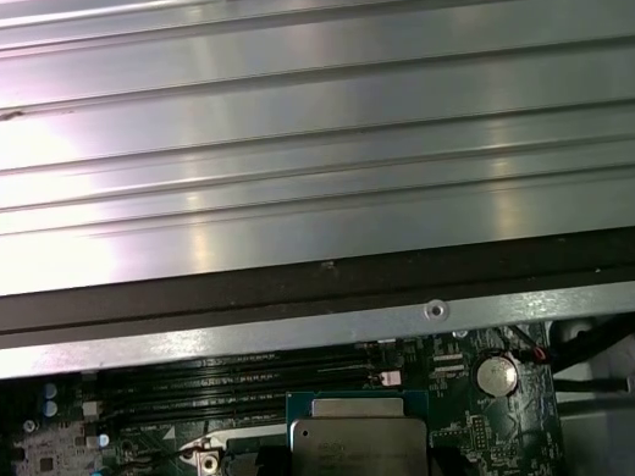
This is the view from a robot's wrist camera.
How far is the spot at pixel <435, 109> from where the picture was taken? Give it in millimeters.
288
How far is the spot at pixel <83, 94> from where the picture was taken? Give it in millimeters.
303
How far is the spot at pixel <221, 230> from where the picture was taken? Give it in millimeters.
285
How far is the spot at pixel <398, 175> from where the picture was taken? Give it in millimeters.
284
How far is the spot at pixel <347, 62> from where the picture was taken? Give it in millimeters.
295
